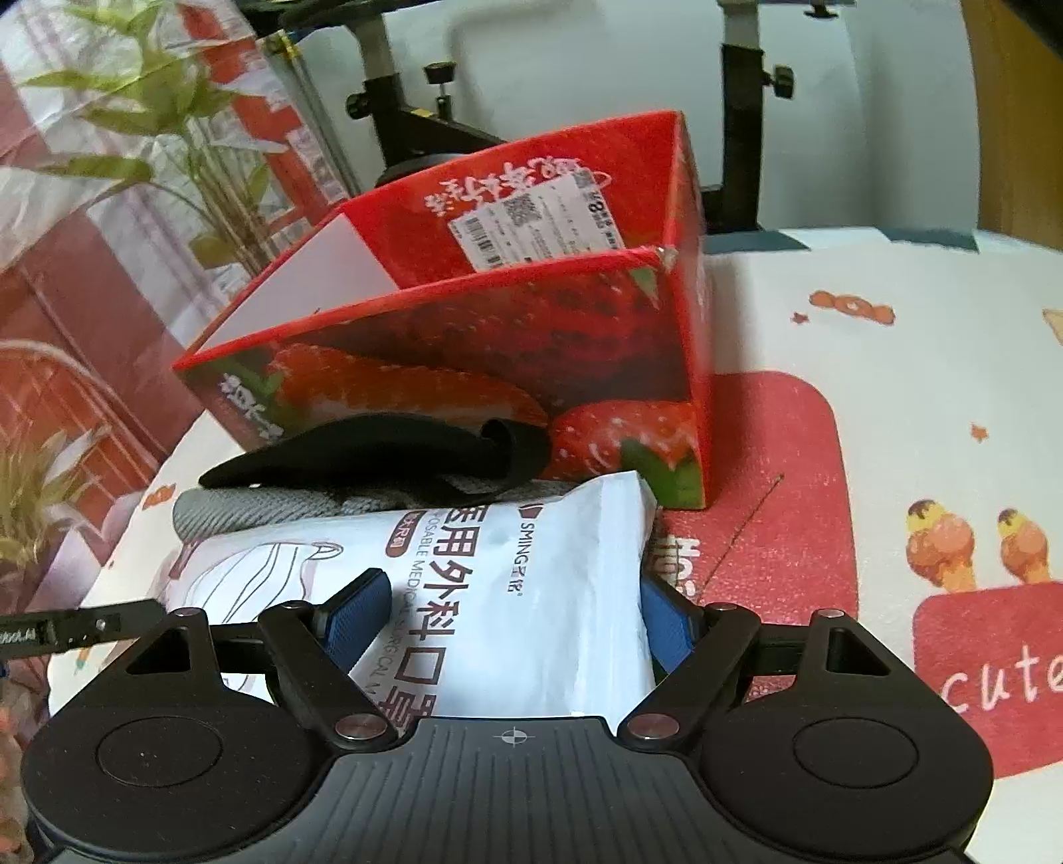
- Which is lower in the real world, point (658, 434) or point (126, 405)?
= point (658, 434)
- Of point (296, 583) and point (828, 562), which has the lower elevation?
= point (828, 562)
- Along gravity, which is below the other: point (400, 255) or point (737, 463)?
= point (737, 463)
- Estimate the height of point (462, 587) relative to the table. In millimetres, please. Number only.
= 61
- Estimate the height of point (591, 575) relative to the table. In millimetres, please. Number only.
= 58
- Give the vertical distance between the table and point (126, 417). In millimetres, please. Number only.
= 76
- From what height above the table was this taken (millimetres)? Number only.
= 187
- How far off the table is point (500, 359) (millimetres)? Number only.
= 92
